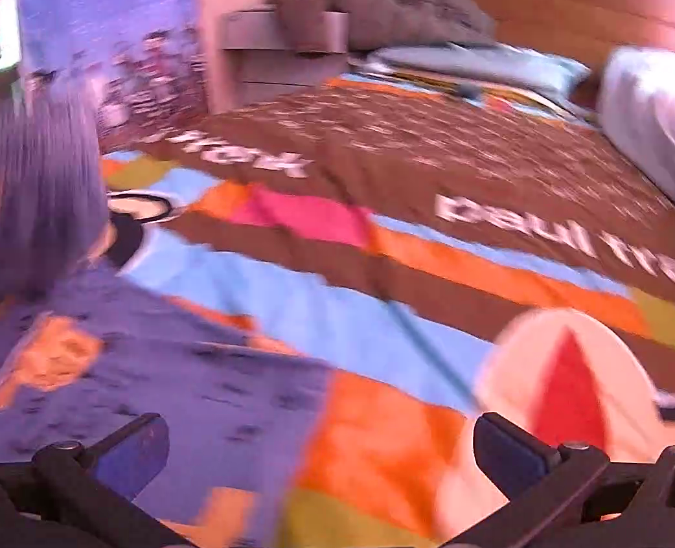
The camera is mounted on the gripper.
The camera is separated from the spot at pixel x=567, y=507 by 2.6 in.
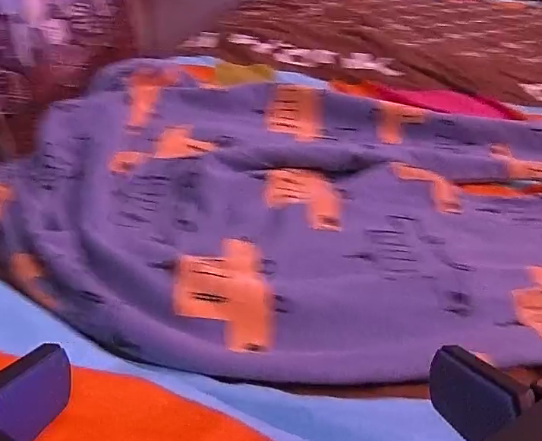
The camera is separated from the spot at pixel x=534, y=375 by 8.4 in.
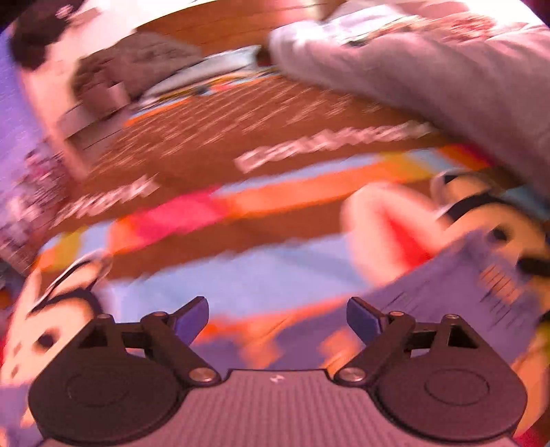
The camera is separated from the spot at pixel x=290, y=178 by 14.0 in.
